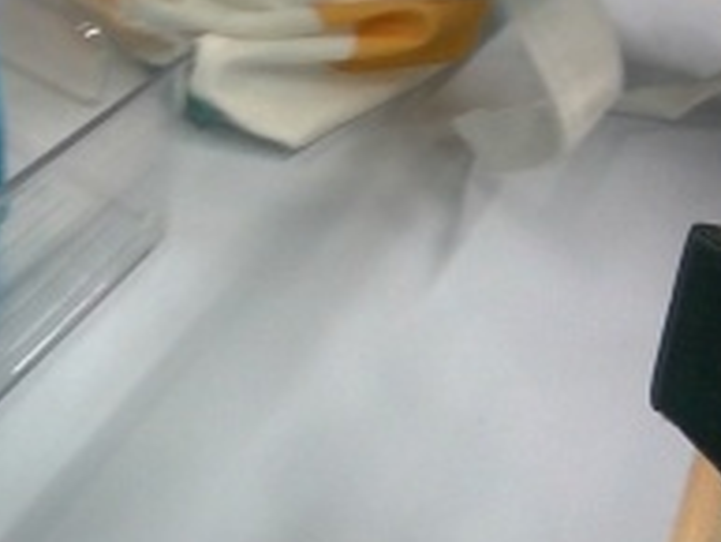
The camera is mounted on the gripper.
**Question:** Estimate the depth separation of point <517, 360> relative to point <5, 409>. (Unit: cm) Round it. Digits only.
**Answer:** 6

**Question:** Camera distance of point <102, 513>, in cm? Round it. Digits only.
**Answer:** 21

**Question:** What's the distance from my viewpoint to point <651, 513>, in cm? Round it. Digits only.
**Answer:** 26

